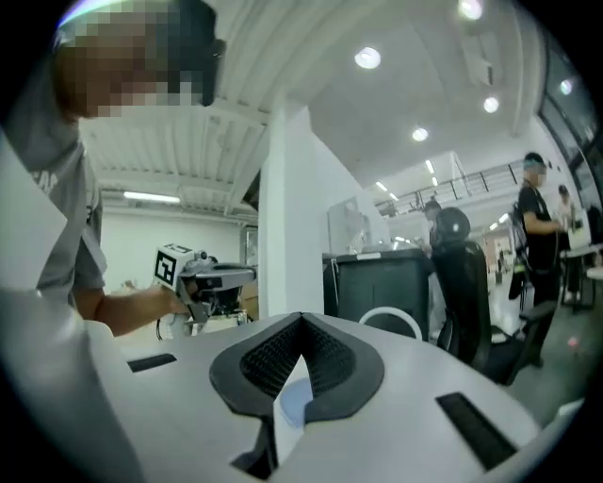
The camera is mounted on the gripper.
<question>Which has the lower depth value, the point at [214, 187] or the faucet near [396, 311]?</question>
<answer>The faucet near [396, 311]</answer>
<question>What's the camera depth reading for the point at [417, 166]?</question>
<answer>171.9in</answer>
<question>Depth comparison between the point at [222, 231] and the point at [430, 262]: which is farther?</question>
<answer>The point at [222, 231]</answer>
